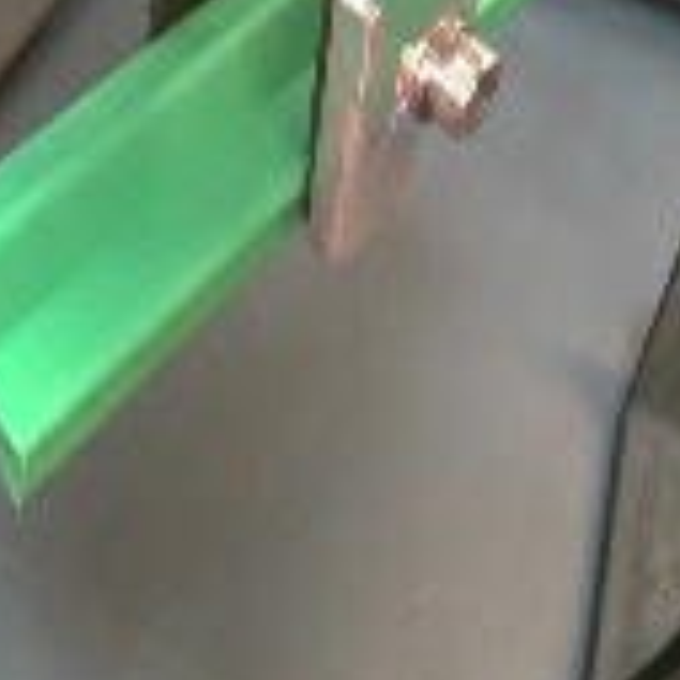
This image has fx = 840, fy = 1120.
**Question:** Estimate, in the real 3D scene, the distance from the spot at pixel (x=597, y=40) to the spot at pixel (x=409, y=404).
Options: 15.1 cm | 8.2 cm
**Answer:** 15.1 cm

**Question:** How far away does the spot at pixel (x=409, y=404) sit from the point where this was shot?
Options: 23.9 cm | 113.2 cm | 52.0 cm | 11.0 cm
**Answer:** 23.9 cm

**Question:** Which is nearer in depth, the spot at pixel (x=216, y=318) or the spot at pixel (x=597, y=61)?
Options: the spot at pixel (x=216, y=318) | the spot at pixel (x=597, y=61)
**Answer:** the spot at pixel (x=216, y=318)

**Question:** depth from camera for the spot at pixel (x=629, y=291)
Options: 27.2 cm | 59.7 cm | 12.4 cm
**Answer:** 27.2 cm

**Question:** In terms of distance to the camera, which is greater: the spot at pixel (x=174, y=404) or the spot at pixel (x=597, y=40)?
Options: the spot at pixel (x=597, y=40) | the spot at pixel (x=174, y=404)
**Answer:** the spot at pixel (x=597, y=40)

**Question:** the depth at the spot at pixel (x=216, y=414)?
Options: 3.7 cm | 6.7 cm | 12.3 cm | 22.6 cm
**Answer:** 22.6 cm

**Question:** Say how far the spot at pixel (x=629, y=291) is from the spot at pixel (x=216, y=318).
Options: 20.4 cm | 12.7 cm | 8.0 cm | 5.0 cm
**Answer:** 12.7 cm

